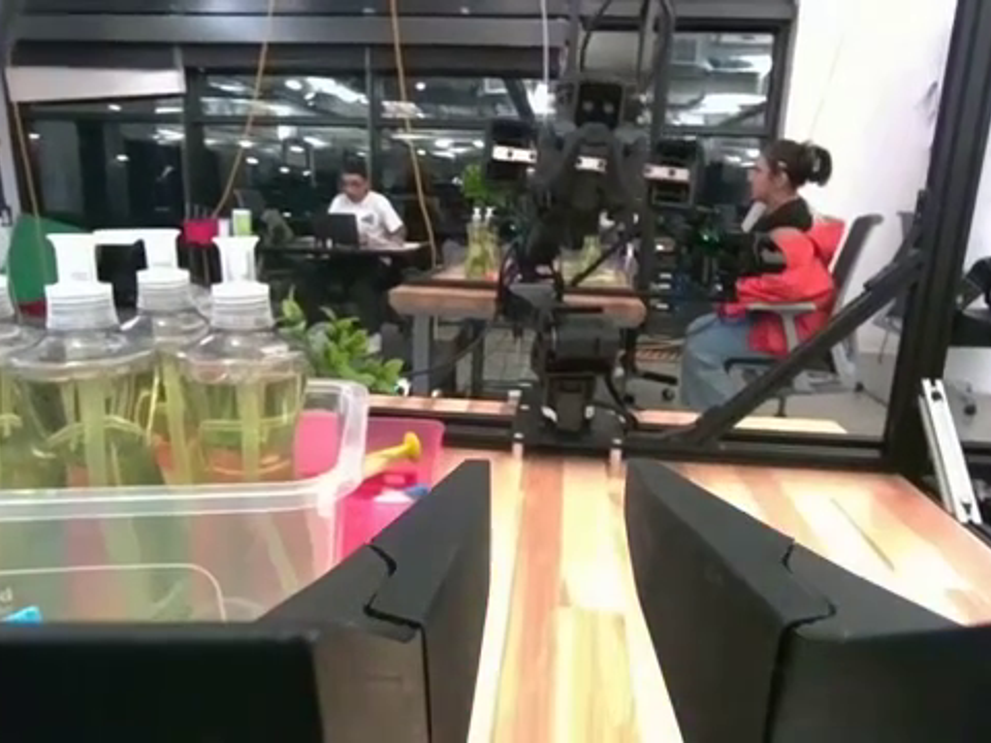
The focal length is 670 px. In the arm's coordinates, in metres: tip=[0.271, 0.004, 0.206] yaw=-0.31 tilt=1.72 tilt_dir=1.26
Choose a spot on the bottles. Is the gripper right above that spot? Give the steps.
Bottles: pixel (87, 393)
Going straight down, the gripper lands: below the picture
Gap right in the picture ≈ -0.191 m
Gap up in the picture ≈ 0.178 m
Picture right, in the arm's axes = (cos(yaw), sin(yaw)) = (cos(-0.31), sin(-0.31)) = (0.952, -0.305)
Picture up, in the arm's axes = (-sin(yaw), cos(yaw)) = (0.305, 0.952)
Move = gap right × picture right + gap up × picture up = -0.191 × (0.952, -0.305) + 0.178 × (0.305, 0.952) = (-0.128, 0.228) m
Goal = tip + move = (0.271, 0.004) + (-0.128, 0.228) = (0.143, 0.232) m
Length of the move = √((-0.128)² + 0.228²) = 0.261 m
Lined up (within 0.02 m)? 0.261 ≥ 0.02, so no
